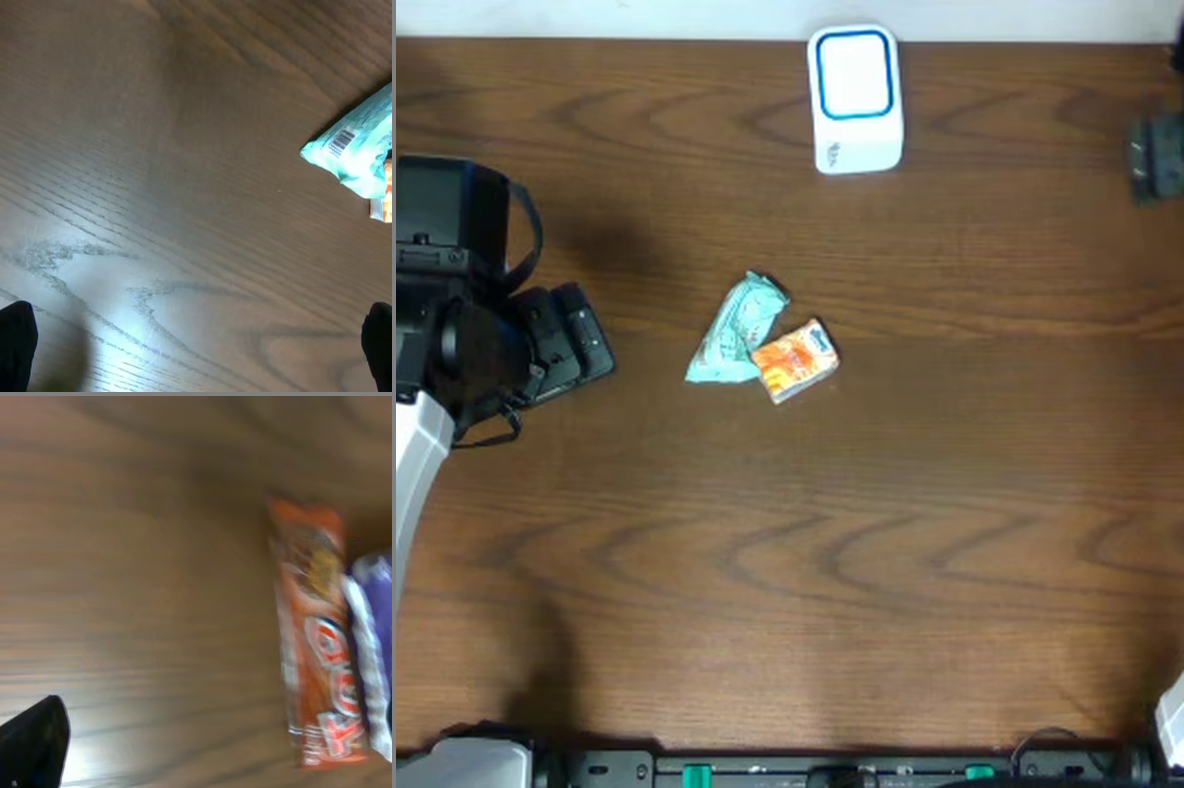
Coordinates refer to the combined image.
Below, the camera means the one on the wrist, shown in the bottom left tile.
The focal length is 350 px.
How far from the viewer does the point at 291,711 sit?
245 mm

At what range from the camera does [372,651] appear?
0.693ft

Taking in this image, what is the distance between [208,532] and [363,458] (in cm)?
12.8

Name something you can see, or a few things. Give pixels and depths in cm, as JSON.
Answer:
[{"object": "orange-red snack bar", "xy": [317, 632], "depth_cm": 22.1}]

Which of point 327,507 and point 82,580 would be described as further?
point 327,507

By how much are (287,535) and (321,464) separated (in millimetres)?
60

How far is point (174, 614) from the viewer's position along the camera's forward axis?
233mm

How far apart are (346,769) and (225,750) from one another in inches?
3.69

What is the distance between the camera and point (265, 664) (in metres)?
0.241

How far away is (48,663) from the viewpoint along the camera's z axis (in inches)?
8.77

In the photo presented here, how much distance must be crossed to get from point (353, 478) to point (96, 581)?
19.3 cm

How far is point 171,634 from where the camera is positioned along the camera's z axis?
0.233 meters

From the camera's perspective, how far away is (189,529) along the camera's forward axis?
23.3 centimetres

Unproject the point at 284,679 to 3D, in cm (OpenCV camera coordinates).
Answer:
(6.2, 6.1, 24.3)

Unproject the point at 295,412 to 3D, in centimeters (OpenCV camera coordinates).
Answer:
(7.0, -12.5, 24.2)

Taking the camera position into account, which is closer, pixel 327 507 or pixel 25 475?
pixel 25 475

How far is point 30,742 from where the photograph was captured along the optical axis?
8.0 centimetres
